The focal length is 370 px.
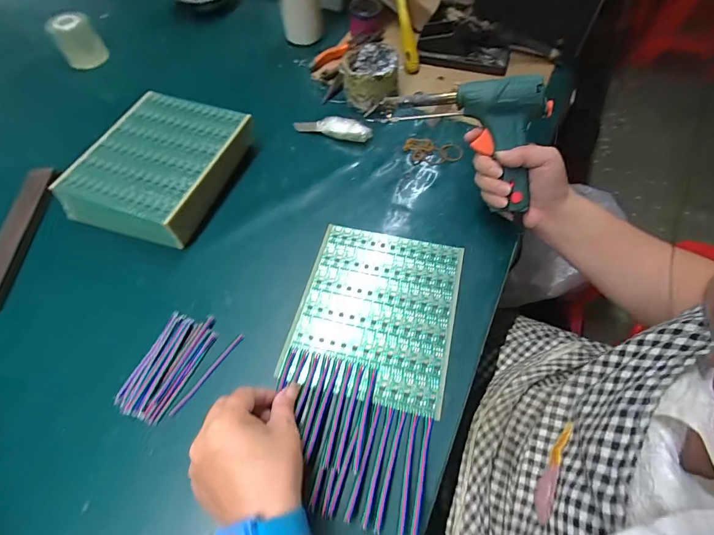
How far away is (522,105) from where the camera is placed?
401mm

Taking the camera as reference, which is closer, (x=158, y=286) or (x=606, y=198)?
(x=158, y=286)

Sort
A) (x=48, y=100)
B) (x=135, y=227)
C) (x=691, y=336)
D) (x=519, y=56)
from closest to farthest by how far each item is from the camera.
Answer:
(x=691, y=336)
(x=135, y=227)
(x=519, y=56)
(x=48, y=100)

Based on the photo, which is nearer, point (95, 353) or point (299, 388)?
point (299, 388)

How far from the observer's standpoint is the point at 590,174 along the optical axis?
5.549ft

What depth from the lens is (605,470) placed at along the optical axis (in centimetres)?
20.9

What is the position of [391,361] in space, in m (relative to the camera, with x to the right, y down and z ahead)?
(0.035, 0.095, 0.372)

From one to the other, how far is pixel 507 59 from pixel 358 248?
0.450 m

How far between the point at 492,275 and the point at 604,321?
3.164 feet

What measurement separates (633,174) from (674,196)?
17.1 centimetres

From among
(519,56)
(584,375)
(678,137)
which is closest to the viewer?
(584,375)

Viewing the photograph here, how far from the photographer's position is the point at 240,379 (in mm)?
385

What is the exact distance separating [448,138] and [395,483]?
444 mm

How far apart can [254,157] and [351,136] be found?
141 millimetres

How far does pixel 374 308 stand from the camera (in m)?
0.402

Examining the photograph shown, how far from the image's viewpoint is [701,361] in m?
0.210

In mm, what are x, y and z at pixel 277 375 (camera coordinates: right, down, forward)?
(-80, 108, 370)

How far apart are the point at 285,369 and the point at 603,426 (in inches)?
10.52

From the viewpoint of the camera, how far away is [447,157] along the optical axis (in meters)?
0.524

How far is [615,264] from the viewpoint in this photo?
406 millimetres

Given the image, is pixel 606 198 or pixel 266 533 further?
pixel 606 198

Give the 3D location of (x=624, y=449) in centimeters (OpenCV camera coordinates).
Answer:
(14.8, 10.1, 20.5)

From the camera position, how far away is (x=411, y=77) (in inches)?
24.15
